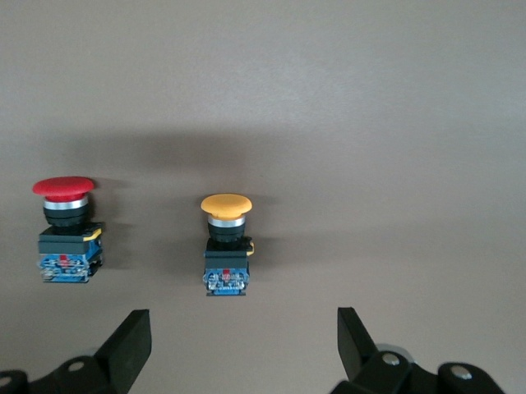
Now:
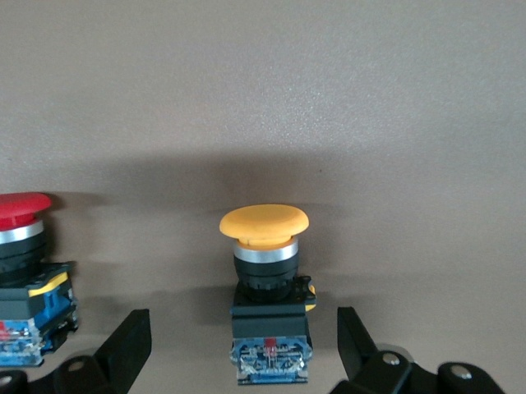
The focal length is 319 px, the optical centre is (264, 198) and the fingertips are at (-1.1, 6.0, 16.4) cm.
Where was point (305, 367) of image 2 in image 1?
[245, 287]
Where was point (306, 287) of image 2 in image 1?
[248, 243]
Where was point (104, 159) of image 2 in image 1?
[125, 152]
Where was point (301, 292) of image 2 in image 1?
[245, 245]
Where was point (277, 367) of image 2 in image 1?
[229, 286]
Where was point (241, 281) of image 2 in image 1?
[211, 237]
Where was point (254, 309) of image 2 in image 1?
[218, 253]
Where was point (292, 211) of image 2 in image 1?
[243, 199]
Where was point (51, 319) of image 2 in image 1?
[92, 256]
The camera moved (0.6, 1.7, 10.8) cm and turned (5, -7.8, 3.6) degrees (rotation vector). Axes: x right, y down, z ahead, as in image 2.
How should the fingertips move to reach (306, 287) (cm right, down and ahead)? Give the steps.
Same point in image 1: (248, 243)
Lens distortion: small, but the parallax is too slight for a reliable depth
Depth ~ 15.2 cm
Right of the camera = (x - centre x) * depth / focal length = (306 - 264) * 15.2 / 319 = 2.0 cm
Down from the camera = (y - centre y) * depth / focal length = (287 - 198) * 15.2 / 319 = 4.2 cm
Offset = (right, down, depth) - fingertips = (2.0, 4.2, 15.2) - (-1.1, 6.0, 16.4) = (3.1, -1.8, -1.2) cm
Between the fingers? maybe
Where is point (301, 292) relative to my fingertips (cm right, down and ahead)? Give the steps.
Same point in image 1: (245, 245)
Lens distortion: small
Without the rotation = (245, 245) rotated by (-5, 7.8, -3.6) degrees = (292, 274)
Shift in y = 274 - 292 = -18 px
Pixels from centre = 274 - 198 = 76 px
Depth = (focal length * move down - pixels from centre * move ahead) / shift = (319 * 1.7 - 76 * 10.8) / (-18) = (542.3 - 820.8) / (-18) = -278.5 / (-18) = 15.5 cm
Right of the camera = (x - centre x) * depth / focal length = (301 - 264) * 15.5 / 319 = 1.8 cm
Down from the camera = (y - centre y) * depth / focal length = (292 - 198) * 15.5 / 319 = 4.6 cm
Offset = (right, down, depth) - fingertips = (1.8, 4.6, 15.5) - (-1.1, 6.0, 16.4) = (2.9, -1.4, -0.9) cm
Between the fingers? maybe
